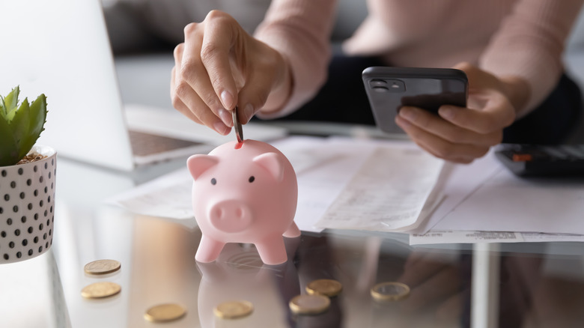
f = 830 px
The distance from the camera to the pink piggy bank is 51.3cm.
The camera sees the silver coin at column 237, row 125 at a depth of 56.0cm.
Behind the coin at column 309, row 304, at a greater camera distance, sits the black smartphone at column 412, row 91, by 15.5cm.
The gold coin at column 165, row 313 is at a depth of 47.8cm.
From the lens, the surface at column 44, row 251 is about 55.6cm away.
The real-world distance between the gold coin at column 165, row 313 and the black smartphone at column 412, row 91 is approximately 26.8cm.
